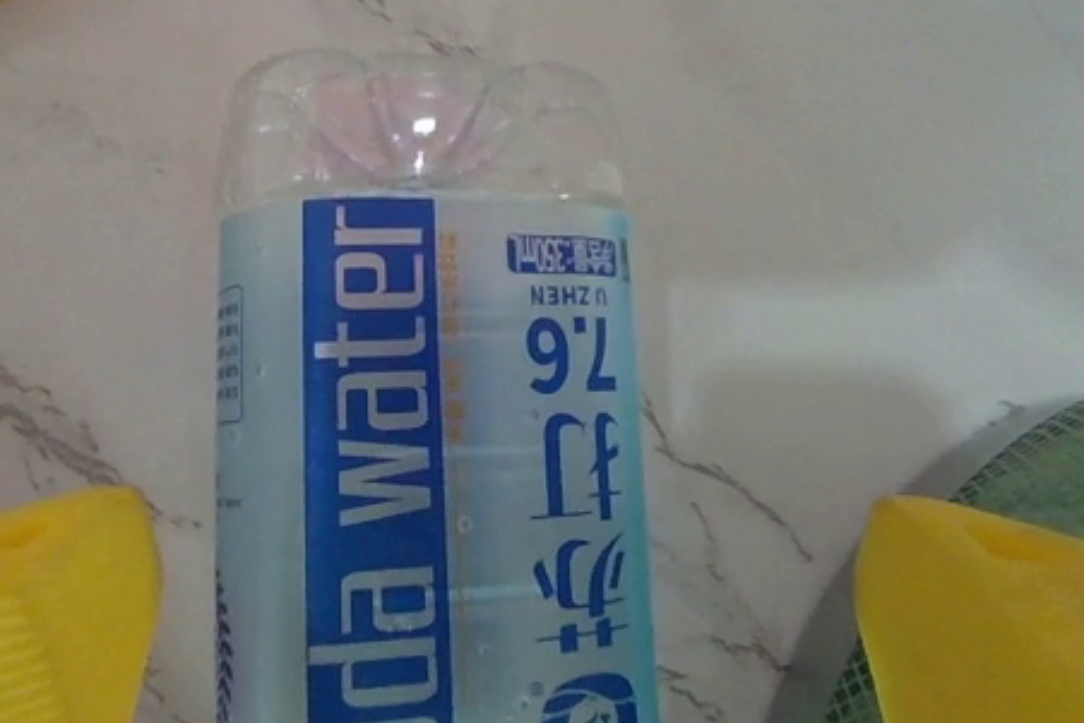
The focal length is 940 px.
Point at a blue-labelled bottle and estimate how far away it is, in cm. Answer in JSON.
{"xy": [436, 601], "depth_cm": 10.6}
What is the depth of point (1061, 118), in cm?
21.8
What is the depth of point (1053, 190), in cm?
21.3
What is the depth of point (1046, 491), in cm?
14.8
